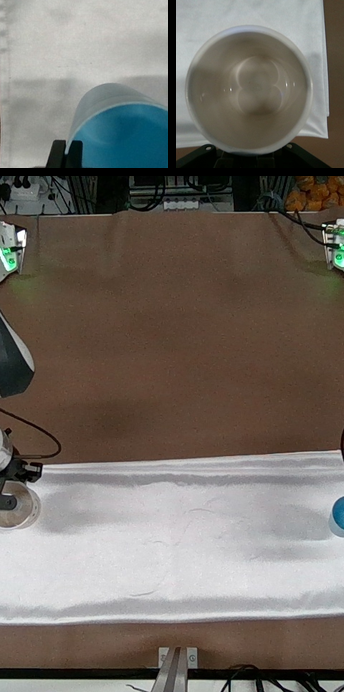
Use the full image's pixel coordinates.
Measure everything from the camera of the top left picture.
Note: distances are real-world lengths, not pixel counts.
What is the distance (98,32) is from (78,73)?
45 mm

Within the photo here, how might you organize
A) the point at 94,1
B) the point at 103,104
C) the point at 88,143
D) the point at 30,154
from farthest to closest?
the point at 30,154
the point at 94,1
the point at 88,143
the point at 103,104

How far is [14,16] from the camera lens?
26.5 cm

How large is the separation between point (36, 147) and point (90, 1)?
157 mm

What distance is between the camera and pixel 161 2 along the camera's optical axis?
0.870 feet

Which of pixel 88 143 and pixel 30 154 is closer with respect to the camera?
pixel 88 143

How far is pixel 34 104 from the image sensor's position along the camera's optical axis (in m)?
0.28

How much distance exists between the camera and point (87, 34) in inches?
10.63

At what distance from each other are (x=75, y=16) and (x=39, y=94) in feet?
0.28

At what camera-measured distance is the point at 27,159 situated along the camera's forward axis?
0.29m

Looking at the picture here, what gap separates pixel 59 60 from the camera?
0.899 feet

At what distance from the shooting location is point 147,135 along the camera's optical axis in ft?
0.72

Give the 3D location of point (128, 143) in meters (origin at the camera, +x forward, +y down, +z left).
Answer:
(0.229, 0.048, -0.037)

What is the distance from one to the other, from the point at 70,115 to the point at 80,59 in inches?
2.25

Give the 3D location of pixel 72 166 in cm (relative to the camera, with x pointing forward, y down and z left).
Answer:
(13.5, 3.9, 0.6)

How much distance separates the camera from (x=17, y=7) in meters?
0.26

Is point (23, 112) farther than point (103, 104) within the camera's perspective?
Yes

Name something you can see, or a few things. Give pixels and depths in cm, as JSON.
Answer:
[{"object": "tilted cup", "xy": [138, 142], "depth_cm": 22.3}]
